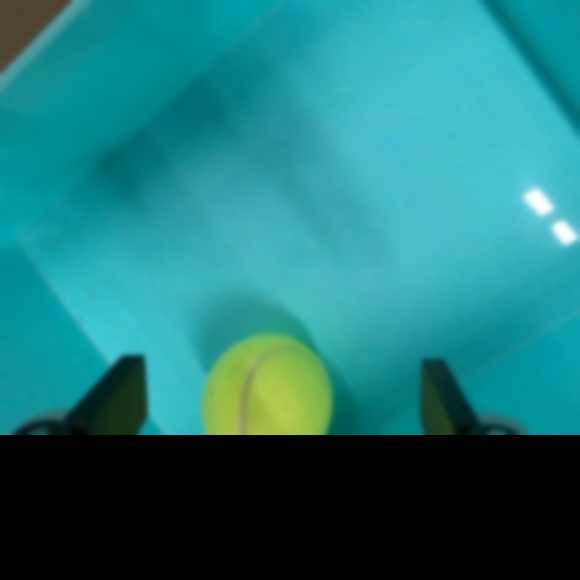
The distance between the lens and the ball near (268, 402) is 22.1 centimeters.
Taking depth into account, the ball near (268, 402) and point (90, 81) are 16.1 centimeters apart.
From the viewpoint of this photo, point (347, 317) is 25.7 centimeters away.
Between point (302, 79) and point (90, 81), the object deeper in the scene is point (302, 79).
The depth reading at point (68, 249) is 28.8 centimeters.
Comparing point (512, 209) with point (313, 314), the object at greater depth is point (313, 314).
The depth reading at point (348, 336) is 25.9 centimeters.
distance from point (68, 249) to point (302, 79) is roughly 17.3 centimeters
